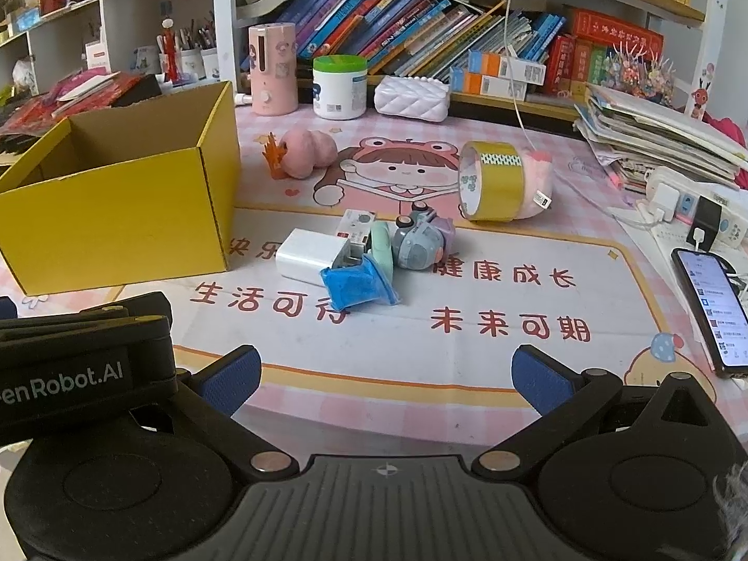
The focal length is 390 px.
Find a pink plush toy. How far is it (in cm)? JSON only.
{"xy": [309, 150], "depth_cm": 44.8}
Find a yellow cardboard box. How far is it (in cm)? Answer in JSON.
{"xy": [124, 195], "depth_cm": 25.3}
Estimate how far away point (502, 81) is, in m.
0.655
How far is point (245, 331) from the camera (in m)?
0.279
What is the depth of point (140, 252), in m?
0.289
